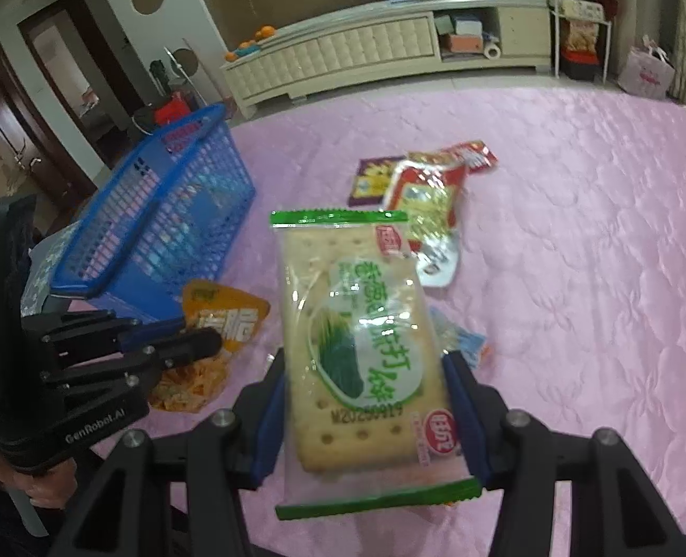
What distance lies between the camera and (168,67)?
5.012ft

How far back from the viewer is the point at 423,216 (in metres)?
0.28

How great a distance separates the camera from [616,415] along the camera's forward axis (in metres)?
0.14

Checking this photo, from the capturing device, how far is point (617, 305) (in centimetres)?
17.8

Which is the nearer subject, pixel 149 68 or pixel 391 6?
pixel 391 6

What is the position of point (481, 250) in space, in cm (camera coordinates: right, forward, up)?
(11.4, 24.6, 2.3)

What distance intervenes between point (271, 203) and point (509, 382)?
0.31 meters

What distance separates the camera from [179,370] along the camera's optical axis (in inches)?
6.29

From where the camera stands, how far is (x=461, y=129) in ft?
1.12

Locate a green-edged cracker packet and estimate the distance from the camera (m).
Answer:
(363, 337), 0.105 m

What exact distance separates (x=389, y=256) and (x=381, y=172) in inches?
8.73

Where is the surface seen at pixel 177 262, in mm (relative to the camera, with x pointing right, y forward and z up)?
(-149, 261, 14)

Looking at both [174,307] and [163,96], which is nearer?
[174,307]

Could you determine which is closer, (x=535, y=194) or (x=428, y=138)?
(x=535, y=194)

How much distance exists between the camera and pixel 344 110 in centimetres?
44.8

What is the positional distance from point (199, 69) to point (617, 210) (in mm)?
2211

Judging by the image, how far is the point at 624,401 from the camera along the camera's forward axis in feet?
0.47

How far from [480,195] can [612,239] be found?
134mm
